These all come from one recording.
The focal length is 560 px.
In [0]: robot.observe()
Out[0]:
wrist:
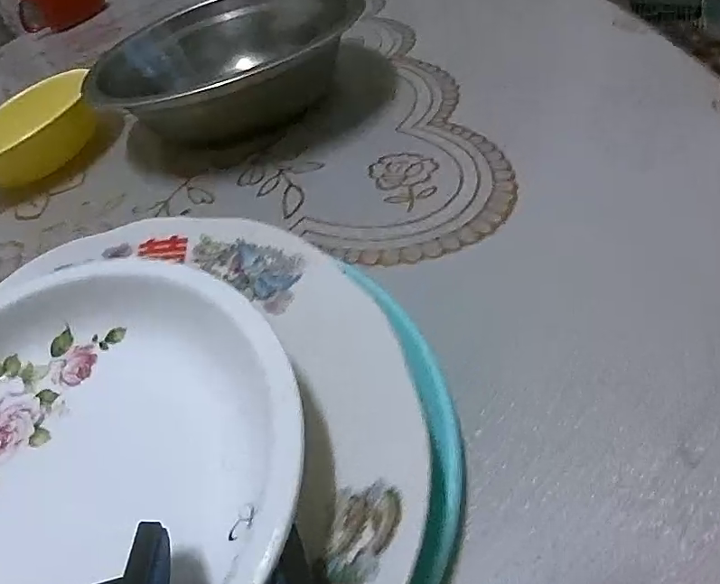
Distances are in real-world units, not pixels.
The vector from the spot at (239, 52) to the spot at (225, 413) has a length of 11.1 in.
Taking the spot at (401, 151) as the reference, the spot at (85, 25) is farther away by 13.6 in.
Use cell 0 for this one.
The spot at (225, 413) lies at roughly 5.6 in from the camera.
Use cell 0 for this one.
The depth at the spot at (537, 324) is 7.5 in.
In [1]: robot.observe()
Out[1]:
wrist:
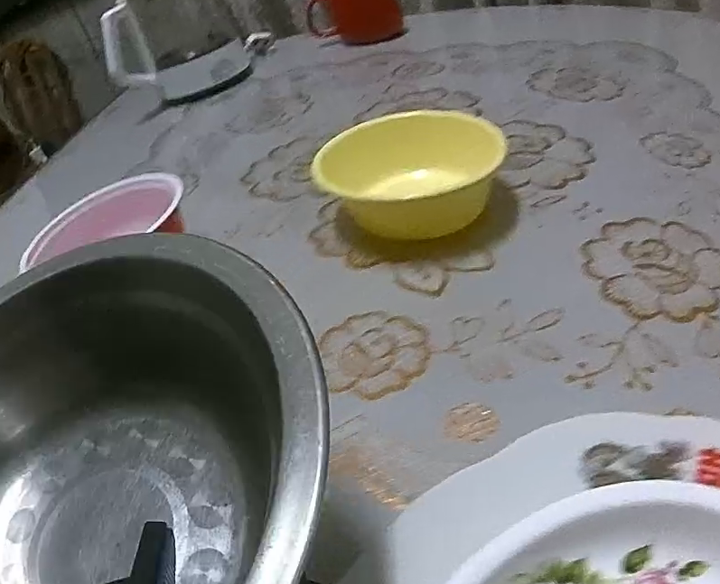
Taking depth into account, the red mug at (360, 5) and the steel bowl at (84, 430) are 25.0 in apart.
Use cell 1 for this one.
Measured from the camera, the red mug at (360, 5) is 25.4 in away.
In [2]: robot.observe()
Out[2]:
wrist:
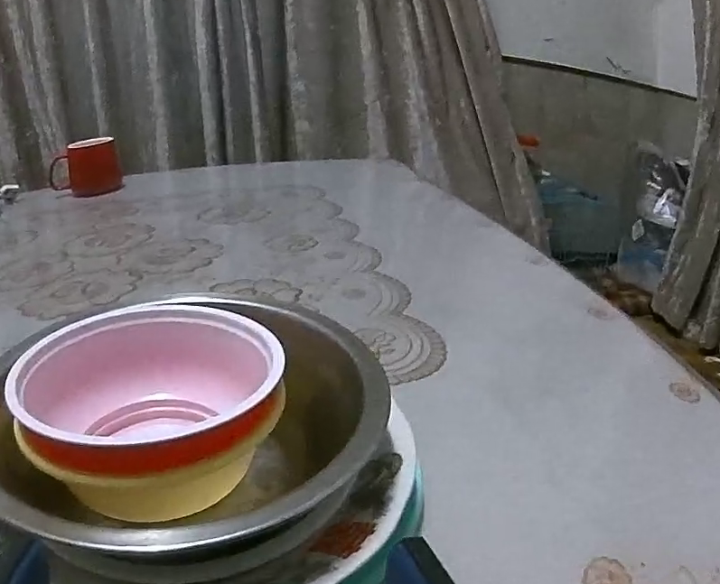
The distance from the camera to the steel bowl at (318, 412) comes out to 9.6 in.
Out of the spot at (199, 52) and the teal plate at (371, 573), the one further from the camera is the spot at (199, 52).
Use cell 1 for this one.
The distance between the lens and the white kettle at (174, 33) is 24.7 in.
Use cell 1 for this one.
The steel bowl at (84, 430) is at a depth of 6.9 in.
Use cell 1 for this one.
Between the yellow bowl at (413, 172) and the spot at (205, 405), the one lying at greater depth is the yellow bowl at (413, 172).
